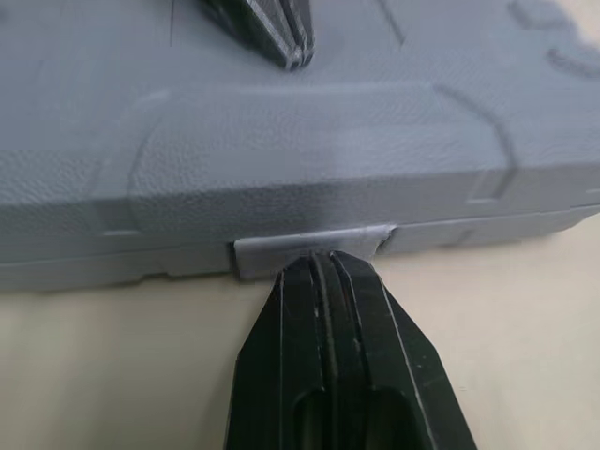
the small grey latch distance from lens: 8.9 centimeters
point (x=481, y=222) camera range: 9.9 centimeters
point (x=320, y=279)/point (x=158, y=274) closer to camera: point (x=320, y=279)
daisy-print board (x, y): can't see any daisy-print board
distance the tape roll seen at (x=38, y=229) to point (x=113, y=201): not in the image
